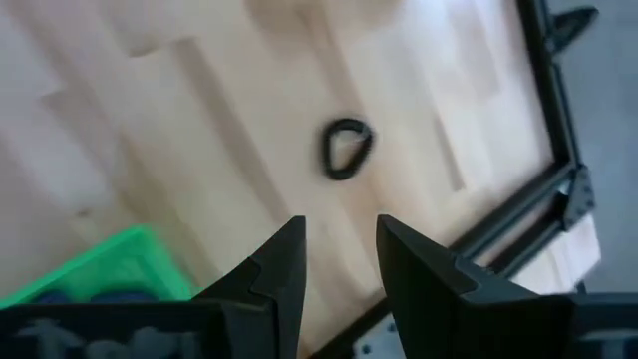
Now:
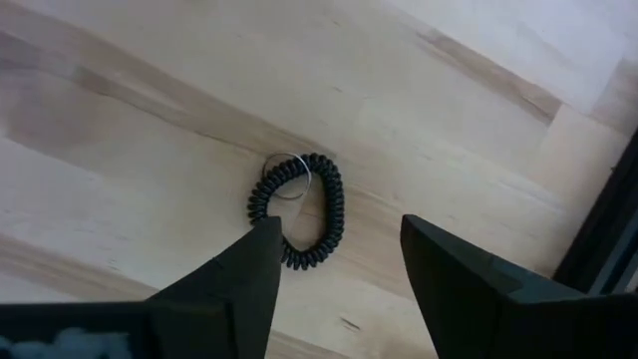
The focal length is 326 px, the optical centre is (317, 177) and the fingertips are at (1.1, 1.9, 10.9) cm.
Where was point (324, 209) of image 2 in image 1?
[360, 148]
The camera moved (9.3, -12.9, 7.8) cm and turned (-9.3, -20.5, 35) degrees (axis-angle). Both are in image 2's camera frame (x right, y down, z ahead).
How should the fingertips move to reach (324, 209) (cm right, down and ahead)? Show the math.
In image 1: (360, 148)
Lens distortion: small
Corrected for the turn = (360, 148) rotated by (9.3, 20.5, -35) degrees = (439, 29)
Disparity in y = 29 − 209 = -180 px
Pixels from centre = 29 − 177 = -148 px
Depth = (focal length × move down − pixels from centre × move ahead) ÷ disparity = (326 × (-12.9) − (-148) × 7.8) ÷ (-180) = (-4205.4 − (-1154.4)) ÷ (-180) = -3051 ÷ (-180) = 16.9 cm
Right of the camera = (x − centre x) × depth ÷ focal length = (324 − 317) × 16.9 ÷ 326 = 0.4 cm
Down from the camera = (y − centre y) × depth ÷ focal length = (209 − 177) × 16.9 ÷ 326 = 1.7 cm
Offset = (right, down, depth) − fingertips = (0.4, 1.7, 16.9) − (1.1, 1.9, 10.9) = (-0.7, -0.2, 6.0) cm
Between the fingers? no
